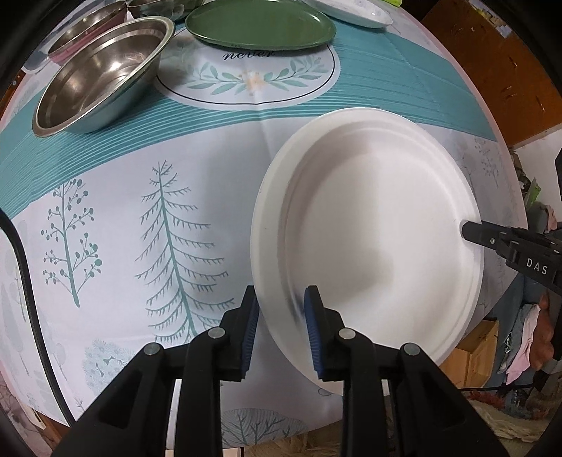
The z-distance from the camera to the spot at <114, 297> is 11 centimeters.
The offset in depth of the spot at <412, 166> relative to the spot at <253, 358> is 3 centimeters.
The distance from the spot at <290, 186> to the spot at <267, 235> is 3 centimeters.
